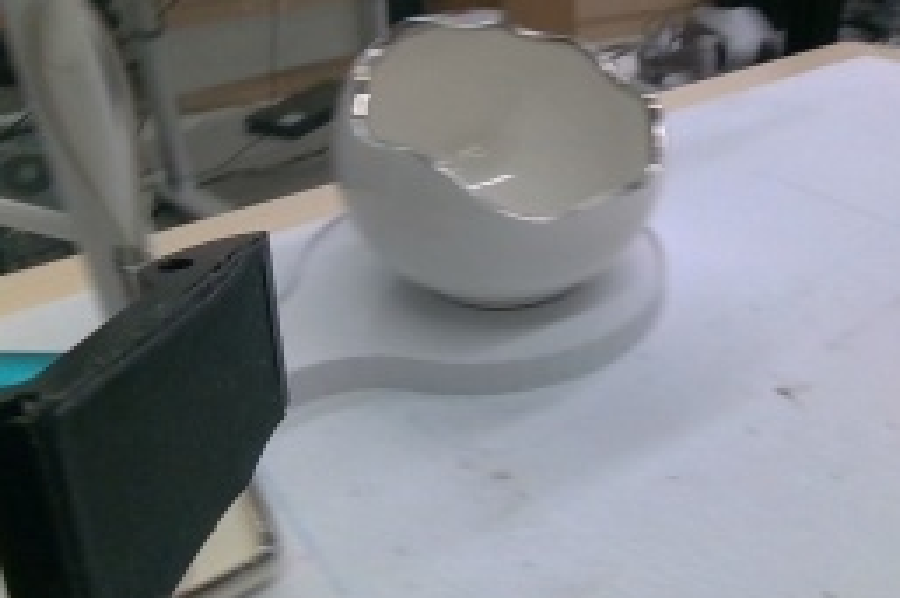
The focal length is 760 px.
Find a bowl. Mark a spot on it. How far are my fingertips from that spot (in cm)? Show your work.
Where the fingertips would meet: pixel (632, 274), depth ≈ 11.4 cm
Bowl: pixel (499, 180), depth ≈ 35.7 cm
Ahead = object depth − fingertip depth = 35.7 − 11.4 = 24.3 cm
Right of the fingertips ≈ -4.2 cm
Down from the fingertips ≈ -2.8 cm
Distance = √(ahead² + right² + down²) = √(24.3² + (-4.2)² + (-2.8)²) = 24.8 cm
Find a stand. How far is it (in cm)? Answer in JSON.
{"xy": [54, 50], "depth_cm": 19.7}
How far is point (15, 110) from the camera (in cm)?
145.1
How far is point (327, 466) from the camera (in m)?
0.26
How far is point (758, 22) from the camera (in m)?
2.88
